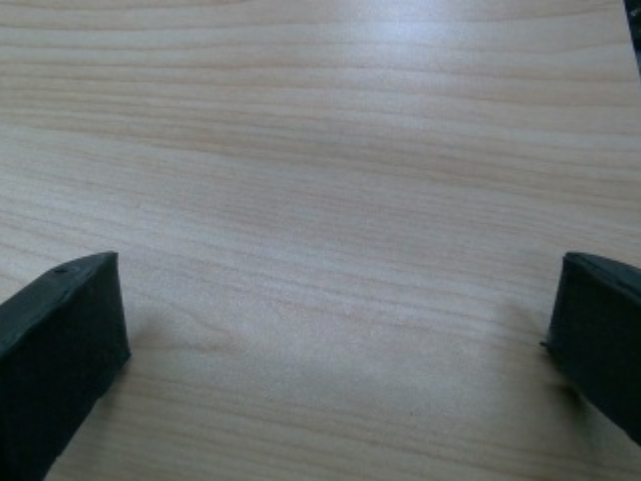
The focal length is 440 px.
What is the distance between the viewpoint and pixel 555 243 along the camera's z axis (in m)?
0.109

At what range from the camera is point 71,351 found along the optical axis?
65 mm

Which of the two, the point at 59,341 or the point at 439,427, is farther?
the point at 439,427

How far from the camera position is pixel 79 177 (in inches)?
4.48

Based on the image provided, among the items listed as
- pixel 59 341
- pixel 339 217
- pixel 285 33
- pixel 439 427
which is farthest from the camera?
pixel 285 33

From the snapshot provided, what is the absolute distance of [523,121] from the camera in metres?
0.127

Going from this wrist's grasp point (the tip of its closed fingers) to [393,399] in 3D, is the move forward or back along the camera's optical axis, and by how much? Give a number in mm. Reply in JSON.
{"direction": "back", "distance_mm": 21}

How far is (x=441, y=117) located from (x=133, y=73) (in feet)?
0.308

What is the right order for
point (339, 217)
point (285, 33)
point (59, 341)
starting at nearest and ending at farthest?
point (59, 341)
point (339, 217)
point (285, 33)

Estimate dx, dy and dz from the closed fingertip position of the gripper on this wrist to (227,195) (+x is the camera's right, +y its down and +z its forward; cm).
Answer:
(-2.8, -1.8, 0.0)

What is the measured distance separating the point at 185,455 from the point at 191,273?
39 millimetres

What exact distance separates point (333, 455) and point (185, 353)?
38mm

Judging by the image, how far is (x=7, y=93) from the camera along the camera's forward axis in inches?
4.97

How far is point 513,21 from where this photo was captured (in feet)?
0.480

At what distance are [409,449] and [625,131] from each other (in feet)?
0.351

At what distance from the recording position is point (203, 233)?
0.108m

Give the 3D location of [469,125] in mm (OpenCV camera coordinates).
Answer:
(42, -33, 126)

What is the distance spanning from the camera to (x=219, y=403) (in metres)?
0.090

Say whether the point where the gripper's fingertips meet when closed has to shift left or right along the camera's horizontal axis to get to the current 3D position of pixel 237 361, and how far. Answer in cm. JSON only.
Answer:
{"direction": "left", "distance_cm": 2.1}

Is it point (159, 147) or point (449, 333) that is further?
point (159, 147)

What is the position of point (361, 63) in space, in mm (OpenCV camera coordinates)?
(13, -55, 136)

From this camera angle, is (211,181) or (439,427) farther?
(211,181)

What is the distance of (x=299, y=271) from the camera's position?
4.09 inches

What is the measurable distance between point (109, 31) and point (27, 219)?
7.1 cm

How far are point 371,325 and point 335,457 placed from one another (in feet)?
0.093

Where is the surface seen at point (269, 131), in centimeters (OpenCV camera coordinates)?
(-1.5, -3.1, 12.3)

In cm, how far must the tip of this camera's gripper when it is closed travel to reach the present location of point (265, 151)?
3.7
